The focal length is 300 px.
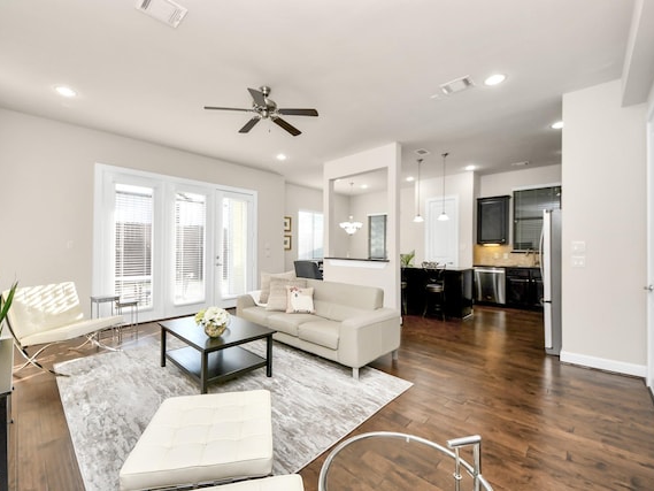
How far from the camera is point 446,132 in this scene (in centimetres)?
445

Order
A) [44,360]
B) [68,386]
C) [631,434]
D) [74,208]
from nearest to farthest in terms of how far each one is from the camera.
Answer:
[631,434] < [68,386] < [44,360] < [74,208]

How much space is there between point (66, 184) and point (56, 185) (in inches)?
4.0

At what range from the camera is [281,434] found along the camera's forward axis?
2.01 metres

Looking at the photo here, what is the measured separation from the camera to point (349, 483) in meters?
1.56

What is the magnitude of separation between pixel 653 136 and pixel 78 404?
17.3ft

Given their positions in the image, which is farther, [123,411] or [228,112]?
[228,112]

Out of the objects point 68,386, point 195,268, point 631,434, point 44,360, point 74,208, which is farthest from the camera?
point 195,268

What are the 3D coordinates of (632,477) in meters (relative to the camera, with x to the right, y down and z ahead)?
(1.68, 1.28, 1.72)

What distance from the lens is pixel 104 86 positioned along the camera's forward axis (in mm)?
3084

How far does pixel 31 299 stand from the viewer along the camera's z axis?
306cm

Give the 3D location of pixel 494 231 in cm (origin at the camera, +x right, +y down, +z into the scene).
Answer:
(363, -30, 668)

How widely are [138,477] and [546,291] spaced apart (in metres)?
4.25

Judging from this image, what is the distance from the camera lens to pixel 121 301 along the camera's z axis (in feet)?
15.0

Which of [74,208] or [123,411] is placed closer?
[123,411]

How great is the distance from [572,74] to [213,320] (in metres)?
4.10

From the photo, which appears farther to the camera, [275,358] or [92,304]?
[92,304]

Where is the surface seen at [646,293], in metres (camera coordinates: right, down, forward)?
(3.01, 0.46, 2.96)

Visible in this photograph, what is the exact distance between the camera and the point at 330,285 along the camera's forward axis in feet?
12.8

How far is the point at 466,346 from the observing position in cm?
386

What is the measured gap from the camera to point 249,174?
20.7 ft

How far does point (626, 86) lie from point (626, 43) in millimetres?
390

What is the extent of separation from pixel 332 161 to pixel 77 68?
3.86 meters
